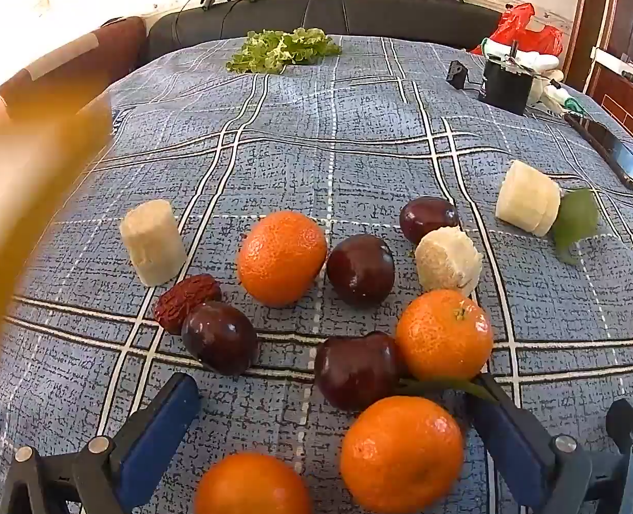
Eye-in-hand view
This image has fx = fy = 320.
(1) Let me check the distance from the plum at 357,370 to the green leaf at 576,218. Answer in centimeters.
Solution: Around 14.6 cm, point to point.
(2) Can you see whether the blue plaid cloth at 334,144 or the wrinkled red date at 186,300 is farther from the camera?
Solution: The more distant is the blue plaid cloth.
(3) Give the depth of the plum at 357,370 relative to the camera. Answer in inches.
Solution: It's 3.6 in away.
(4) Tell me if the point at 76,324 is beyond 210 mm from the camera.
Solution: nope
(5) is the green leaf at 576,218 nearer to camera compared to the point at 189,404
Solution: nope
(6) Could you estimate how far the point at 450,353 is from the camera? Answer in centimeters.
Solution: Looks like 8.9 cm.
